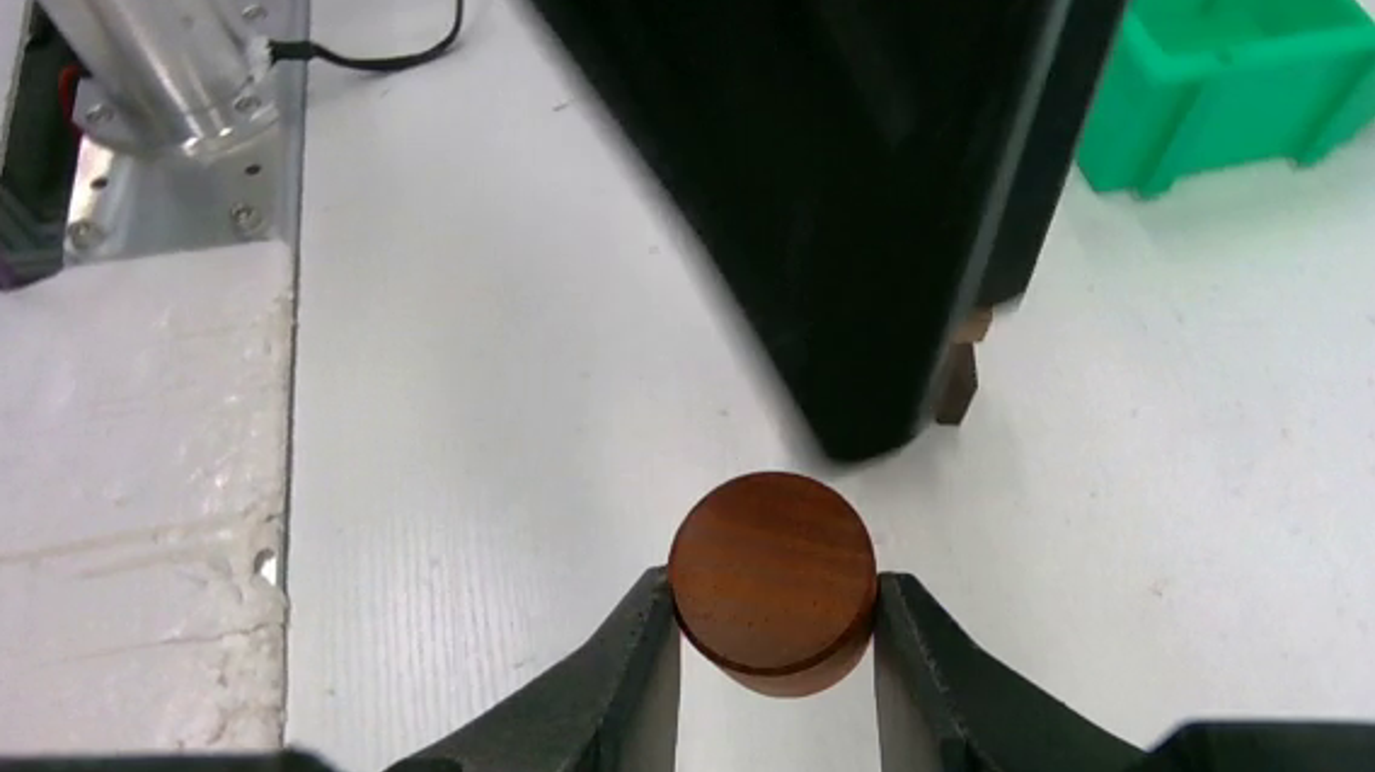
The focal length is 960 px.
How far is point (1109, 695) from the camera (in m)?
0.323
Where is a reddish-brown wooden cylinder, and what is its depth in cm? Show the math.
Position in the image: (771, 579)
Endpoints: (671, 584), (877, 584)
Span in the image = 877 − 671 = 206 px
Real span ≈ 2.9 cm
Depth = focal length × real span / span in the image = 960 × 2.9 / 206 = 13.5 cm
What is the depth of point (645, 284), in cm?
38.8
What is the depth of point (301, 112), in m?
0.422
